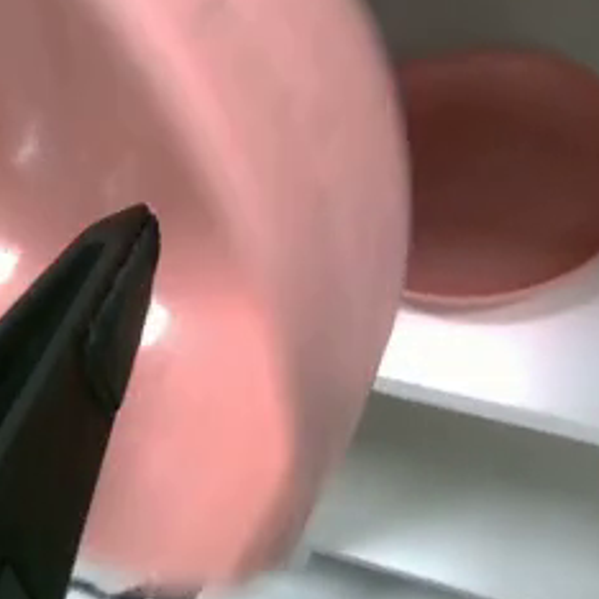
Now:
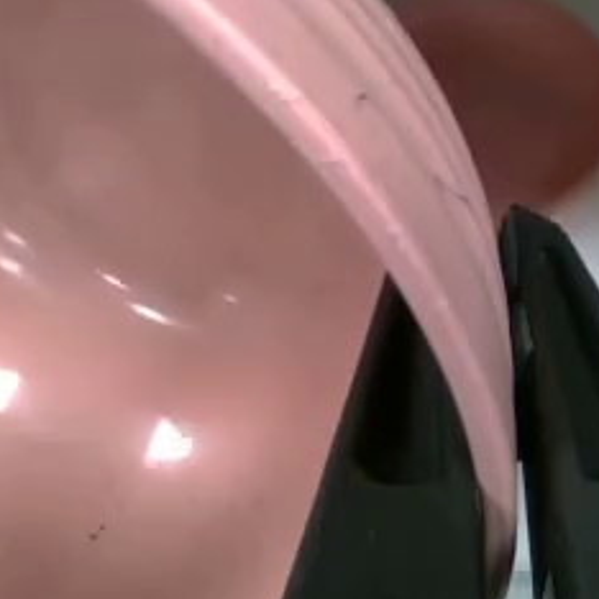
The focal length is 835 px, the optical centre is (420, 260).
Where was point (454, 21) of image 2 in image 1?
[488, 85]
